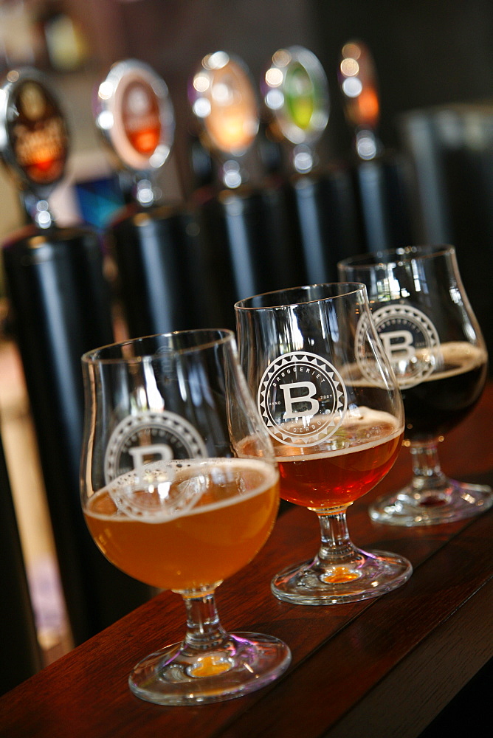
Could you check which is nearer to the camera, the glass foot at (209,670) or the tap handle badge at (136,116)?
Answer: Should be the glass foot.
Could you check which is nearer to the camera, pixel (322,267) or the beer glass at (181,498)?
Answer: Should be the beer glass at (181,498).
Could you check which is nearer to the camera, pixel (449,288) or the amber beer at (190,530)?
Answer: Should be the amber beer at (190,530).
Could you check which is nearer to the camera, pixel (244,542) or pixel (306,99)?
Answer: Should be pixel (244,542).
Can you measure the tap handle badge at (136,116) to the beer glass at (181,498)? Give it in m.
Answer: Estimated: 0.702 m.
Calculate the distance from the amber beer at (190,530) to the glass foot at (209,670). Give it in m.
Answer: 0.068 m or so.
